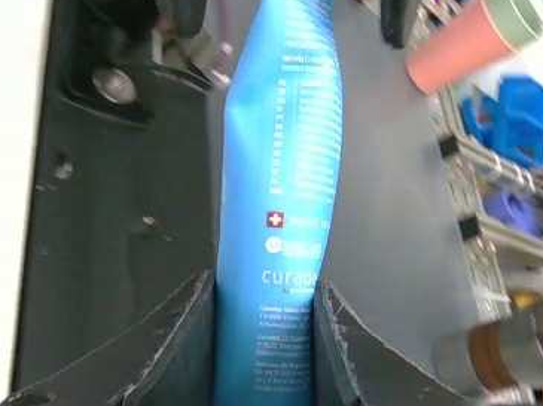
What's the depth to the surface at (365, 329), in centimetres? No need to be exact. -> 10 centimetres.
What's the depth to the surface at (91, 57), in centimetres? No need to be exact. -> 43 centimetres.
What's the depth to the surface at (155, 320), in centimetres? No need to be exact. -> 11 centimetres.
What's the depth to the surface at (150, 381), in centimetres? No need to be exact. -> 8 centimetres.
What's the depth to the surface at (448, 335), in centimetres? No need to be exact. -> 61 centimetres.
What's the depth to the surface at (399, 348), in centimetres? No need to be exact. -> 54 centimetres.
